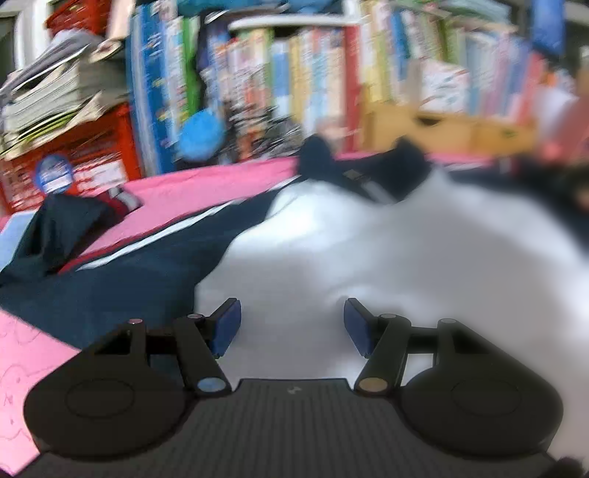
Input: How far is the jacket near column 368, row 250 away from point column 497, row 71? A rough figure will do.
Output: 531 millimetres
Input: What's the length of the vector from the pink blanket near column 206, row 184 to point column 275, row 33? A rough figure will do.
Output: 260 millimetres
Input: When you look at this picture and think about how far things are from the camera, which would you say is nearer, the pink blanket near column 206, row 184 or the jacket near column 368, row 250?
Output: The jacket
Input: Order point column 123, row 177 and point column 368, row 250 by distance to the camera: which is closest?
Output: Point column 368, row 250
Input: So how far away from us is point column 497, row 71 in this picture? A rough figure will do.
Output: 374 millimetres
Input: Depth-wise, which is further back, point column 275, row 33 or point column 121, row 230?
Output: Point column 275, row 33
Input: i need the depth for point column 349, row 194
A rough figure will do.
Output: 296 millimetres
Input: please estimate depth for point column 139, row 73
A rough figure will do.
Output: 289 millimetres
